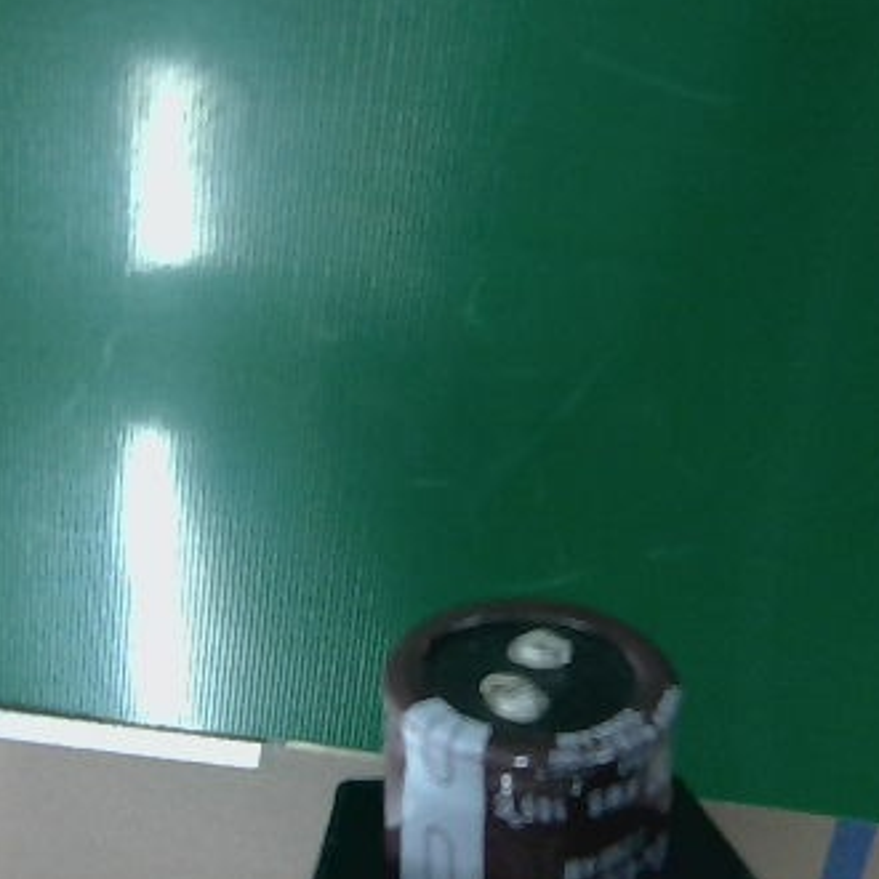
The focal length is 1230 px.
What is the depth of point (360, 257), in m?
0.186
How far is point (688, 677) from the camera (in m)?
0.203
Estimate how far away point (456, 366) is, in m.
0.190
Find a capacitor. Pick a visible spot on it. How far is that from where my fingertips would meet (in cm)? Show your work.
Where the fingertips would meet: at (507, 851), depth ≈ 16.0 cm
Capacitor: at (531, 712), depth ≈ 12.0 cm
Forward = object depth - fingertip depth = 12.0 - 16.0 = -4.0 cm
Right of the fingertips ≈ -0.1 cm
Down from the fingertips ≈ -2.8 cm
Total distance = sqrt(forward^2 + right^2 + down^2) = sqrt((-4.0)^2 + (-0.1)^2 + (-2.8)^2) = 4.9 cm
